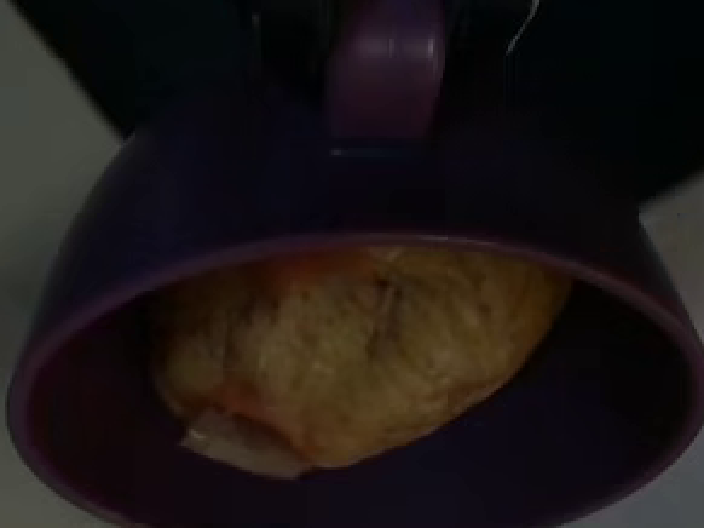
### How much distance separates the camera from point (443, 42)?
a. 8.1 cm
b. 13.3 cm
a

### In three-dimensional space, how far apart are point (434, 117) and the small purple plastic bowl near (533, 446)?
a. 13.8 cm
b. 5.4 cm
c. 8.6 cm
c

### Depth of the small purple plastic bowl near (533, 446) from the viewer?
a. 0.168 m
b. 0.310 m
a

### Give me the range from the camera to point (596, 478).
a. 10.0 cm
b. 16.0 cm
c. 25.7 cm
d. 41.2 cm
b

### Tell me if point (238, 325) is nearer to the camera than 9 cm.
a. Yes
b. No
b

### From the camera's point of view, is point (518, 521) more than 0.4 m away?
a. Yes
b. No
b

